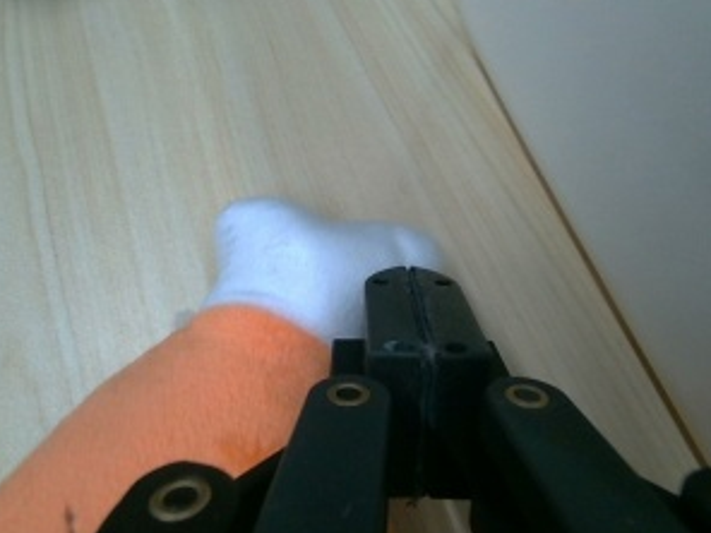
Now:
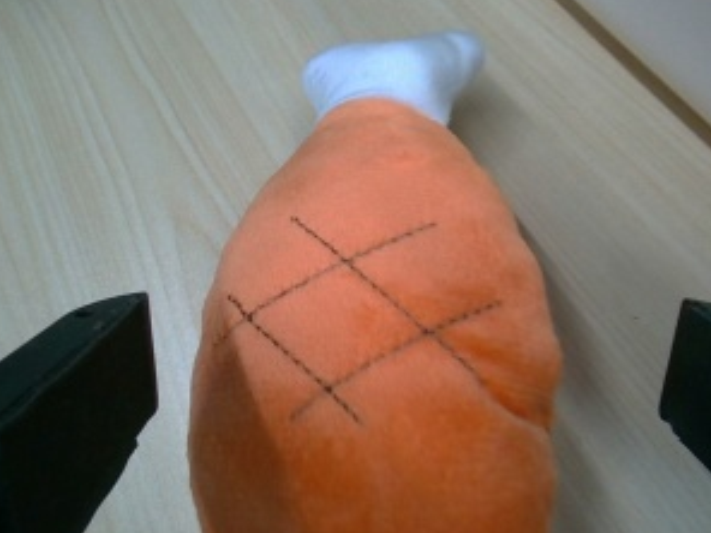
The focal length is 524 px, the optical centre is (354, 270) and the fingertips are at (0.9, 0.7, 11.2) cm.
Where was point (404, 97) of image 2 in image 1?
[308, 319]
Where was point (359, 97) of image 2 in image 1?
[252, 302]
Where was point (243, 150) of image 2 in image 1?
[113, 279]
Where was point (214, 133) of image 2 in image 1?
[85, 247]
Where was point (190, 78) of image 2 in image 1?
[77, 162]
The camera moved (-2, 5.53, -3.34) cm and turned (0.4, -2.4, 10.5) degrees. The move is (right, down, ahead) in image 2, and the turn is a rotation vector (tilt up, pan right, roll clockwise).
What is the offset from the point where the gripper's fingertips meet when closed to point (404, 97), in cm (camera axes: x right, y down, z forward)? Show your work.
Same point in image 1: (308, 319)
Lens distortion: small
Without the rotation = (308, 319) rotated by (-0.4, 2.4, -10.5) degrees = (340, 328)
Parallax in y = 328 − 97 = 231 px
Pixels from centre = 328 − 270 = 58 px
Depth = (focal length × move down − pixels from centre × move ahead) / parallax = (524 × 5.53 − 58 × (-3.34)) / 231 = (2897.72 − (-193.72)) / 231 = 3091.44 / 231 = 13.4 cm
Right of the camera = (x − centre x) × depth / focal length = (404 − 354) × 13.4 / 524 = 1.3 cm
Down from the camera = (y − centre y) × depth / focal length = (97 − 270) × 13.4 / 524 = -4.4 cm
Offset = (right, down, depth) − fingertips = (1.3, -4.4, 13.4) − (0.9, 0.7, 11.2) = (0.4, -5.1, 2.2) cm
Would the fingertips close on that exact spot? no
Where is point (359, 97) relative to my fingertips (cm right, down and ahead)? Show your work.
Same point in image 1: (252, 302)
Lens distortion: small
Without the rotation = (252, 302) rotated by (-0.4, 2.4, -10.5) degrees = (282, 321)
Parallax in y = 321 − 97 = 224 px
Pixels from centre = 321 − 270 = 51 px
Depth = (focal length × move down − pixels from centre × move ahead) / parallax = (524 × 5.53 − 51 × (-3.34)) / 224 = (2897.72 − (-170.34)) / 224 = 3068.06 / 224 = 13.7 cm
Right of the camera = (x − centre x) × depth / focal length = (359 − 354) × 13.7 / 524 = 0.1 cm
Down from the camera = (y − centre y) × depth / focal length = (97 − 270) × 13.7 / 524 = -4.5 cm
Offset = (right, down, depth) − fingertips = (0.1, -4.5, 13.7) − (0.9, 0.7, 11.2) = (-0.8, -5.2, 2.5) cm
Would the fingertips close on that exact spot? no
